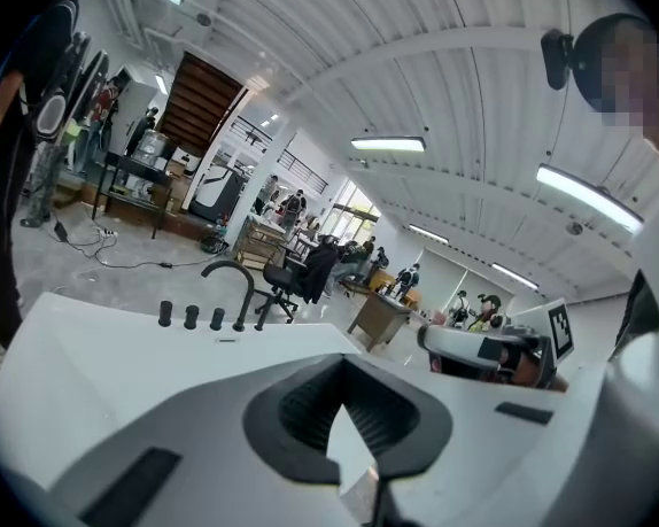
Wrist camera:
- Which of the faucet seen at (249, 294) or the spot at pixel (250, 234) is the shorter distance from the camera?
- Looks like the faucet seen at (249, 294).
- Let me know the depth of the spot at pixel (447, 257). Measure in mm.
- That's 4134 mm.
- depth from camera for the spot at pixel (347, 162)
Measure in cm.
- 340.4 cm.
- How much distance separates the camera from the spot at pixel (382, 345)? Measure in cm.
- It's 253.8 cm away.
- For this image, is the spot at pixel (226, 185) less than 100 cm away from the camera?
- No
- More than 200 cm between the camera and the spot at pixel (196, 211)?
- Yes
